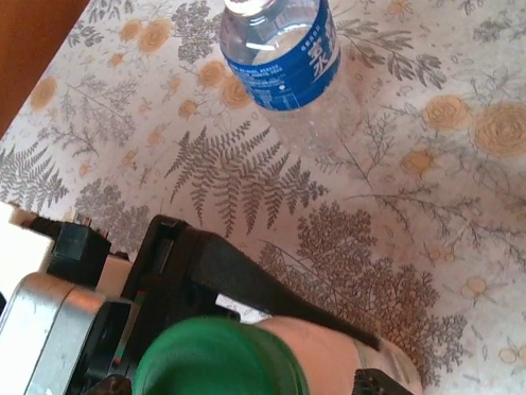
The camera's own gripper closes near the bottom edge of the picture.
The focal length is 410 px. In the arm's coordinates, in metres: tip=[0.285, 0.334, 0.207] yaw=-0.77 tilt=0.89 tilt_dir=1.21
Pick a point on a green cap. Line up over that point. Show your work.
Green cap: at (220, 391)
Where the gripper would land: (243, 392)
Offset right in the image: about -0.001 m
Offset up in the image: about 0.000 m
Image right, in the arm's axes = (cos(yaw), sin(yaw)) = (cos(-0.77), sin(-0.77)) = (0.718, -0.696)
Image up, in the arm's axes = (-sin(yaw), cos(yaw)) = (0.696, 0.718)
Move = offset right * image right + offset up * image up = -0.001 * (0.718, -0.696) + 0.000 * (0.696, 0.718) = (-0.001, 0.001) m
Goal = tip + move = (0.285, 0.334) + (-0.001, 0.001) = (0.284, 0.335) m
Length of the move = sqrt((-0.001)^2 + 0.001^2) = 0.001 m
Lined up before moving (within 0.02 m)? 0.001 < 0.02, so yes
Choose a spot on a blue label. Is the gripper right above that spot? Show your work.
Blue label: at (291, 81)
Where the gripper would land: (243, 392)
Offset right in the image: about -0.011 m (as if seen from straight overhead; perspective puts the point's pixel right of the landing spot)
Offset up in the image: about 0.165 m
Image right, in the arm's axes = (cos(yaw), sin(yaw)) = (cos(-0.77), sin(-0.77)) = (0.718, -0.696)
Image up, in the arm's axes = (-sin(yaw), cos(yaw)) = (0.696, 0.718)
Move = offset right * image right + offset up * image up = -0.011 * (0.718, -0.696) + 0.165 * (0.696, 0.718) = (0.107, 0.126) m
Goal = tip + move = (0.285, 0.334) + (0.107, 0.126) = (0.392, 0.460) m
Length of the move = sqrt(0.107^2 + 0.126^2) = 0.165 m
Lined up (within 0.02 m)? 0.165 >= 0.02, so no
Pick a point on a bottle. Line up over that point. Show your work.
Bottle: at (279, 43)
Where the gripper would land: (243, 392)
Offset right in the image: about -0.010 m (as if seen from straight overhead; perspective puts the point's pixel right of the landing spot)
Offset up in the image: about 0.174 m
Image right, in the arm's axes = (cos(yaw), sin(yaw)) = (cos(-0.77), sin(-0.77)) = (0.718, -0.696)
Image up, in the arm's axes = (-sin(yaw), cos(yaw)) = (0.696, 0.718)
Move = offset right * image right + offset up * image up = -0.010 * (0.718, -0.696) + 0.174 * (0.696, 0.718) = (0.114, 0.132) m
Goal = tip + move = (0.285, 0.334) + (0.114, 0.132) = (0.399, 0.466) m
Length of the move = sqrt(0.114^2 + 0.132^2) = 0.174 m
Lined up before moving (within 0.02 m)? 0.174 >= 0.02, so no
